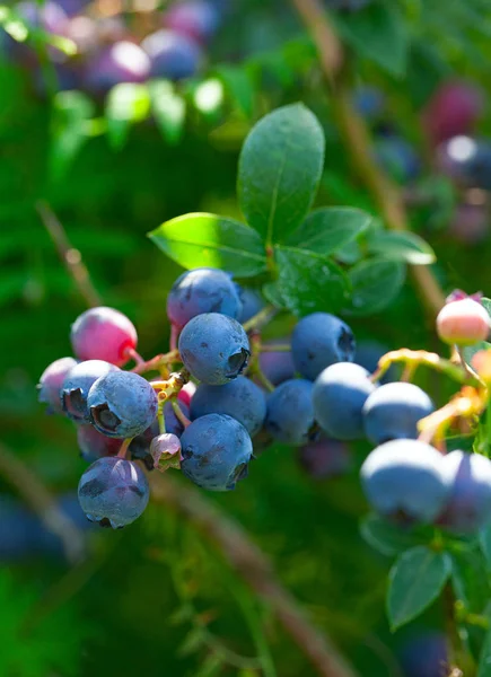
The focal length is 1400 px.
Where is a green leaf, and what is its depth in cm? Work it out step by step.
Position in the image: (280, 170)
Edge pixels: (265, 242), (295, 104)
Size in pixels = √((295 − 265)² + (242 − 104)²) = 141 px
Real size ≈ 3.2 cm
Distance from the camera = focal length × real size ÷ size in pixels = 1400 × 3.2 ÷ 141 = 31.8 cm
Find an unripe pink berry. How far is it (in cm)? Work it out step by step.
Position in the image: (103, 335)
Edge pixels: (71, 330), (137, 342)
Size in pixels = √((137 − 71)² + (342 − 330)²) = 67 px
Real size ≈ 1.4 cm
Distance from the camera = focal length × real size ÷ size in pixels = 1400 × 1.4 ÷ 67 = 29.3 cm
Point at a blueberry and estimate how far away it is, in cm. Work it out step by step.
Position in the image: (405, 481)
Edge pixels: (366, 459), (445, 501)
Size in pixels = √((445 − 366)² + (501 − 459)²) = 89 px
Real size ≈ 1.6 cm
Distance from the camera = focal length × real size ÷ size in pixels = 1400 × 1.6 ÷ 89 = 25.2 cm
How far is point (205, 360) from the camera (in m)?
0.279
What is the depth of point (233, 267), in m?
0.315
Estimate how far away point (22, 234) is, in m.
0.440
